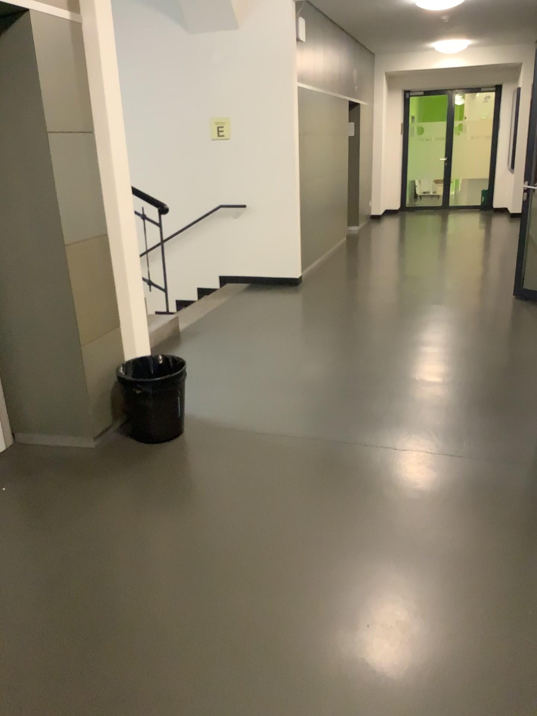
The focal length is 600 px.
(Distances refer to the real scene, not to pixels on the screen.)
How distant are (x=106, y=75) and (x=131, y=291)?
1.10m

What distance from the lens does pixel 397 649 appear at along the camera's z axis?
1.85 m

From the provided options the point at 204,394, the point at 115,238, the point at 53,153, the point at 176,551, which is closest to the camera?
the point at 176,551

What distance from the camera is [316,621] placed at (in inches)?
77.8

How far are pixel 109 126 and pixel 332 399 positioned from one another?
1.99 m

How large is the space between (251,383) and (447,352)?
148 centimetres

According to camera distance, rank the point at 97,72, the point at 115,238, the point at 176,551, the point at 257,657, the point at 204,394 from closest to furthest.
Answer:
the point at 257,657, the point at 176,551, the point at 97,72, the point at 115,238, the point at 204,394

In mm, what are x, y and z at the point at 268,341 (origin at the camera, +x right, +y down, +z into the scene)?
(9, -71, 4805)

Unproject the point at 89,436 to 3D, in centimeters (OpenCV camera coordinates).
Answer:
(-95, 46, 320)

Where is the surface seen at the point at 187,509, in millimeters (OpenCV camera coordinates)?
(-351, 698, 2637)

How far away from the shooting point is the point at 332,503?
2.63m

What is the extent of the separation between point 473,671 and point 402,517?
78 centimetres

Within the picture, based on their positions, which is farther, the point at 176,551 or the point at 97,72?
the point at 97,72

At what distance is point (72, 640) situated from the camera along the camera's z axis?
6.37 ft

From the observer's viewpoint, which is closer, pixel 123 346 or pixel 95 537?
pixel 95 537

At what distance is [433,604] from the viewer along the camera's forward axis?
79.8 inches

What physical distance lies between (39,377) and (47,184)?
3.28 ft

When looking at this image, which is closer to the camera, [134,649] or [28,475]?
[134,649]

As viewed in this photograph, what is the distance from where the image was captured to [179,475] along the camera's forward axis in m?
2.91

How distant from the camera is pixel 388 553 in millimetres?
2285

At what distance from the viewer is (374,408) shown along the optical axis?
3.55 m

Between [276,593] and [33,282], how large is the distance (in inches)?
74.0

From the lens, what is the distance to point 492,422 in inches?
131
